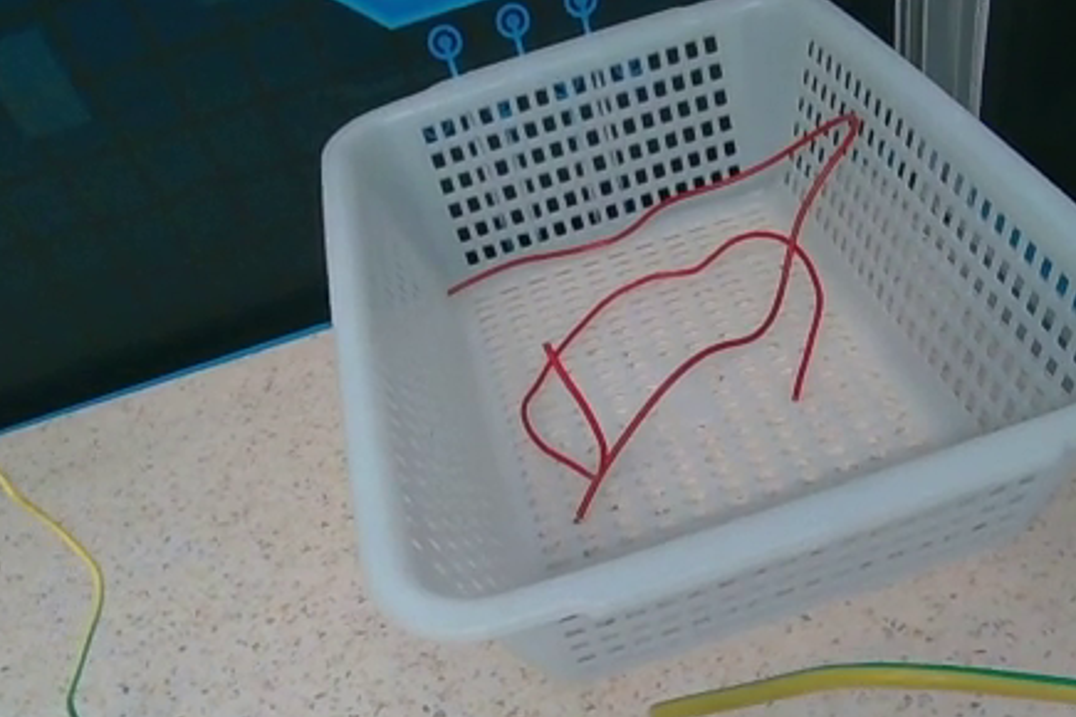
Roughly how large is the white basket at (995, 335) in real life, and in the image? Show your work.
Real size: about 26.1 cm
Opposite edges: (348, 434), (1069, 202)
Size in the image = sqrt((1069 - 348)^2 + (434 - 202)^2) = 757 px
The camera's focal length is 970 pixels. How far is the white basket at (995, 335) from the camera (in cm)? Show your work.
Distance = focal length * real size / size in the image = 970 * 26.1 / 757 = 33.4 cm
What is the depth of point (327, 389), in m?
0.53
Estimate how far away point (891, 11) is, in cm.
53.4
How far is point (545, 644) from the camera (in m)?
0.31
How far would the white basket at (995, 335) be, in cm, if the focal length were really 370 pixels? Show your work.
Distance = focal length * real size / size in the image = 370 * 26.1 / 757 = 12.8 cm
